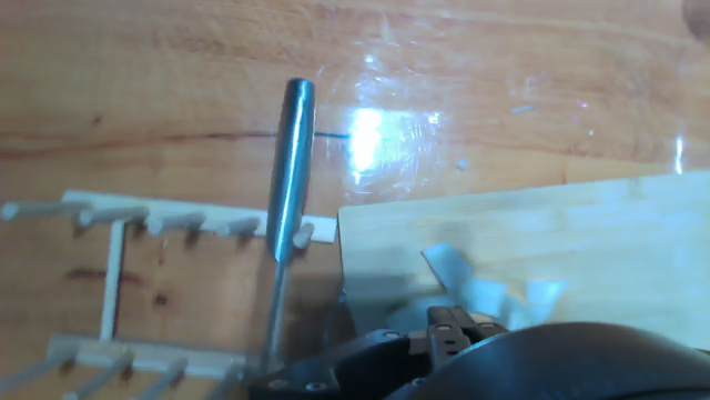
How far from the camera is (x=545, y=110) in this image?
1.372 ft

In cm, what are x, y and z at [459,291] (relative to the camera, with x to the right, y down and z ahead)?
(7.7, 7.0, 39.5)

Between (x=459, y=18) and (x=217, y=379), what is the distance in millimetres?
356

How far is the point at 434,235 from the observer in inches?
15.72

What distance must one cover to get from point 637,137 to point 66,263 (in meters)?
0.481

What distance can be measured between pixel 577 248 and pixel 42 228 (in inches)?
16.96

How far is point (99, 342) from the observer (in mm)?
410

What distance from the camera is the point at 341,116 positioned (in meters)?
0.413

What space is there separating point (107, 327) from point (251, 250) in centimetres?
13.2

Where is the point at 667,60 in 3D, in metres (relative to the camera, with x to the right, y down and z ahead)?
(0.254, -0.118, 0.420)

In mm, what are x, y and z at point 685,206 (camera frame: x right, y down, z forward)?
(259, 3, 404)

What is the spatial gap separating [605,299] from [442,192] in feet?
0.509

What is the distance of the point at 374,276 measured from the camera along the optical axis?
1.310 ft

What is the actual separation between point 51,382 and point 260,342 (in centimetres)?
17.2

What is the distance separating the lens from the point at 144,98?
0.407 meters

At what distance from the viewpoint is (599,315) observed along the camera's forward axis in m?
0.407

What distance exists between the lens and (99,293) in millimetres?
411

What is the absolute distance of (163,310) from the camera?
0.414 metres
